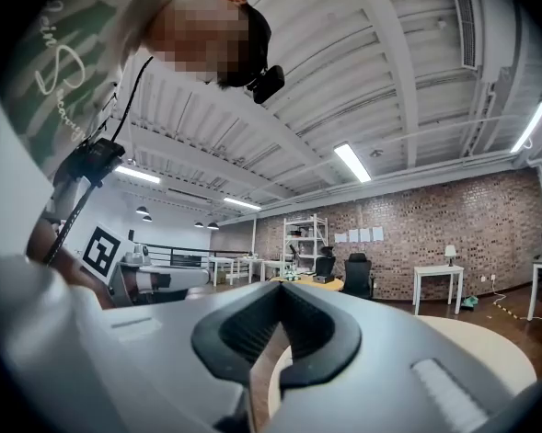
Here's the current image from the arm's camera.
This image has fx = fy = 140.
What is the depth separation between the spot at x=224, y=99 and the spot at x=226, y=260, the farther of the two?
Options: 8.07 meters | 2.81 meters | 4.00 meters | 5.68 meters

2.81 meters

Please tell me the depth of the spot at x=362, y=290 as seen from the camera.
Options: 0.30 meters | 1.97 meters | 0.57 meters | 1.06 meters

1.97 meters

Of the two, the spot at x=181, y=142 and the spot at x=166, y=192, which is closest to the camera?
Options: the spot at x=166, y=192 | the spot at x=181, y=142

the spot at x=181, y=142

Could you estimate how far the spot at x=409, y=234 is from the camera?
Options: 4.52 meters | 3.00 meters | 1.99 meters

1.99 meters

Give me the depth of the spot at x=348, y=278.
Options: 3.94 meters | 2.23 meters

2.23 meters

